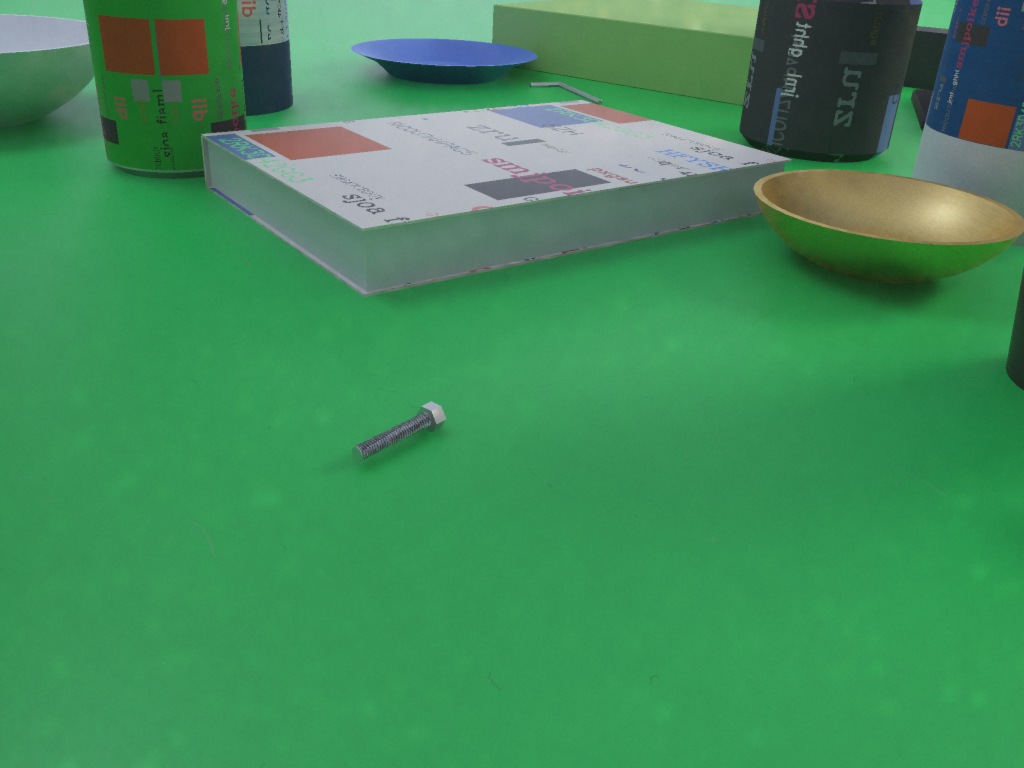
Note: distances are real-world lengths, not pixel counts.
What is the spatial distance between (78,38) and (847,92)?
1.489 feet

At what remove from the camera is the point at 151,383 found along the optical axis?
25.2 cm

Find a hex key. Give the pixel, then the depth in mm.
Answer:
(567, 88), 688 mm

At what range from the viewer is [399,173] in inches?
14.43

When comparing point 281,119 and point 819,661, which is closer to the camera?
point 819,661

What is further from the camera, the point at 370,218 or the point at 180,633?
the point at 370,218

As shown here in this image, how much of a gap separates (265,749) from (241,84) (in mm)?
365

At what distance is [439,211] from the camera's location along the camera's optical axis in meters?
0.324

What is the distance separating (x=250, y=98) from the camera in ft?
1.818

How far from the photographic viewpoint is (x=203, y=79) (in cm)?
41.4

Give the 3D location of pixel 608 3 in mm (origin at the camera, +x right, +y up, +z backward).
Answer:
(87, 342, -828)

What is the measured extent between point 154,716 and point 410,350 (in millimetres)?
146

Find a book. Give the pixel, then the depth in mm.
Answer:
(478,187), 354 mm

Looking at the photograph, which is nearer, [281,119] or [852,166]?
[852,166]

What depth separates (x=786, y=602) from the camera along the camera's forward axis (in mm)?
184

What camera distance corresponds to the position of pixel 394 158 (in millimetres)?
387

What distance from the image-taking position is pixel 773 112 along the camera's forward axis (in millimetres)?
524

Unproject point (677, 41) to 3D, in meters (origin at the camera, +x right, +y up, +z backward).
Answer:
(0.123, 0.254, -0.683)

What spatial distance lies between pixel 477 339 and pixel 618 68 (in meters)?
0.498
